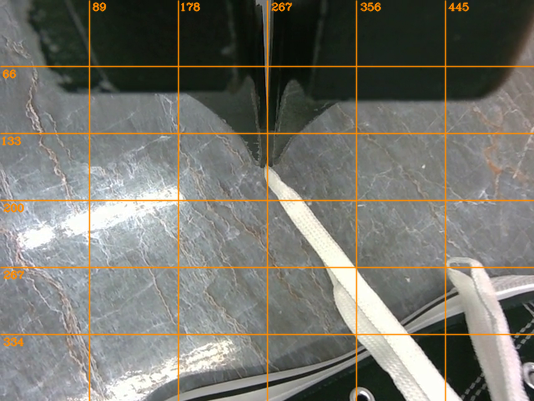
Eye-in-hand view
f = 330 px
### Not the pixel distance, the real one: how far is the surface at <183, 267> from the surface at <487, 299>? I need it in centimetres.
12.7 centimetres

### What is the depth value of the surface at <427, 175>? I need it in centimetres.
18.2 centimetres

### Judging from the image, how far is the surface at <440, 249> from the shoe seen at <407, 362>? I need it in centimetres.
7.7 centimetres

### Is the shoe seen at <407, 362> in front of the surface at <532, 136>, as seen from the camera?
yes

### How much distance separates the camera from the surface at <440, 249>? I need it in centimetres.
17.4 centimetres

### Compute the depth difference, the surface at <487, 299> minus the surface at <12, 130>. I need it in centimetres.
-3.3 centimetres

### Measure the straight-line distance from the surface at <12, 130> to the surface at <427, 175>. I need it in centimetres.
21.6 centimetres

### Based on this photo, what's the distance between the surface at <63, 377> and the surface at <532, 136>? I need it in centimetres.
28.1 centimetres

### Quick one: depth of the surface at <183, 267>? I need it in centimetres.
15.5 centimetres

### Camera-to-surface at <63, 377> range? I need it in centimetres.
13.9 centimetres

